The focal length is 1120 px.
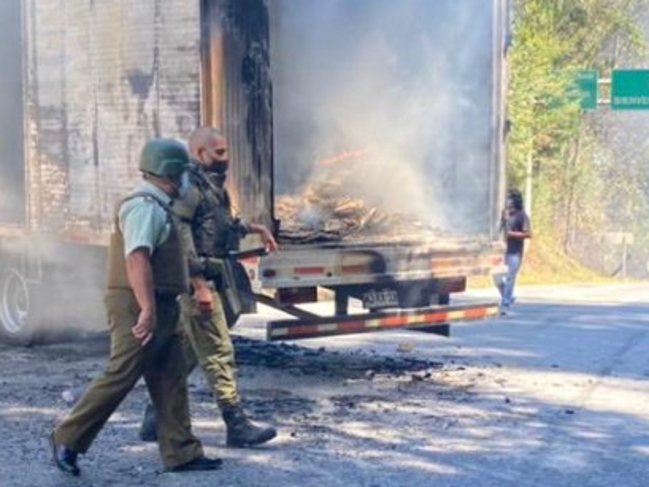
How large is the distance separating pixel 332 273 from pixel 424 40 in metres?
2.68

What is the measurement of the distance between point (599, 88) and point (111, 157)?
24977 mm

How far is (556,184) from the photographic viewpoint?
39.7m

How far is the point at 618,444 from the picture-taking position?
7005 mm

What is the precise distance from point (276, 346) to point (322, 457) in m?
4.55

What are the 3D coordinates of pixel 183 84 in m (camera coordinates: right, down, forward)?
(-1.03, -1.16, 8.33)

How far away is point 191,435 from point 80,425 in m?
0.60

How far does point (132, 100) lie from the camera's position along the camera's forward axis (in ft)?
29.4

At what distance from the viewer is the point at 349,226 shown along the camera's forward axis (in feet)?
30.7

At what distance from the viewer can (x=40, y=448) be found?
6.69 meters

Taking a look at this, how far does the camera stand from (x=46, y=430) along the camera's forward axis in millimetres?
7189

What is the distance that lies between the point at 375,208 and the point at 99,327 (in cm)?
280

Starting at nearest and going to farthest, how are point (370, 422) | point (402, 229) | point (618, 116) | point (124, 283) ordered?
point (124, 283) → point (370, 422) → point (402, 229) → point (618, 116)

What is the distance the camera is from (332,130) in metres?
9.99

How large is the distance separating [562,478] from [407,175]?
15.0 feet

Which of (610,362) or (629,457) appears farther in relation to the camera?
(610,362)

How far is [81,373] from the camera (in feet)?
31.0

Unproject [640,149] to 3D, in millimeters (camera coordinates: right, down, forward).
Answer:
(14131, -4195, 49281)

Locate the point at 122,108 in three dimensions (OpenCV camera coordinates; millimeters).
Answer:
(-1605, -1081, 9123)

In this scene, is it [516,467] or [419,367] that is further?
[419,367]

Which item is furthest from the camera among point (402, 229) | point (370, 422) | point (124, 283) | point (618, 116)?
point (618, 116)

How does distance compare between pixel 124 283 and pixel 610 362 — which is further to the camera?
pixel 610 362

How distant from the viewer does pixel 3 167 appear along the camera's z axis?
10877 mm
